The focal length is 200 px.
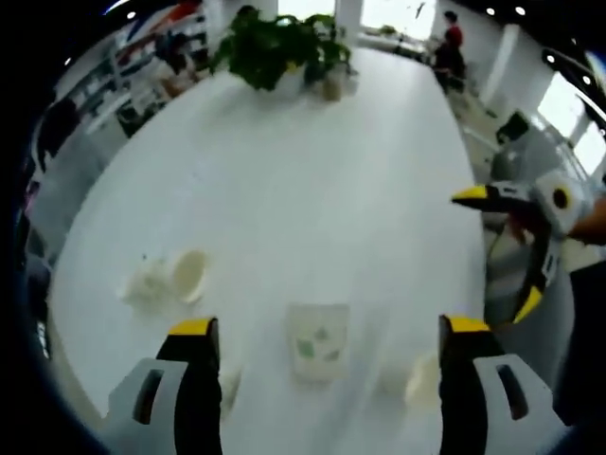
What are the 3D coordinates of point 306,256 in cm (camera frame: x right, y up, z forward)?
(-2.5, -3.2, 28.1)

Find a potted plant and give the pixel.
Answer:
[279, 48]

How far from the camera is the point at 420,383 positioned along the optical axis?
0.197 meters

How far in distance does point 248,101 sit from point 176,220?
44.3 cm

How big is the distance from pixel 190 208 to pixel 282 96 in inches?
16.86

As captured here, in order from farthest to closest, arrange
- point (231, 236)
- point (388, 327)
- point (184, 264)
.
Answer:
point (231, 236) → point (388, 327) → point (184, 264)

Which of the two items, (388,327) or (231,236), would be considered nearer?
(388,327)

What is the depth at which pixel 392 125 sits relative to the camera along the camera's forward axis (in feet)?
1.513

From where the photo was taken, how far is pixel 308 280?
0.266m

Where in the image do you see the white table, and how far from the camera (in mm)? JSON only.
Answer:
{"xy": [312, 171], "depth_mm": 360}

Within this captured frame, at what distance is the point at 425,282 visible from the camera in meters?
0.270

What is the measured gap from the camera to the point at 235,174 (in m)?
0.350

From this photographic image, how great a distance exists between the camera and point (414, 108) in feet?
1.768

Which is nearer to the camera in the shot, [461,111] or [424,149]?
[424,149]

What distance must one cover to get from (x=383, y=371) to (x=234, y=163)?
0.441 meters

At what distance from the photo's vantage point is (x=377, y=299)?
25.7 centimetres

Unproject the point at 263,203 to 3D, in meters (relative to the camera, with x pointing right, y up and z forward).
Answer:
(-0.100, 0.049, 0.321)

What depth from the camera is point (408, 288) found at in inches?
10.41

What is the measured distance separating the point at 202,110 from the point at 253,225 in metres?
0.545
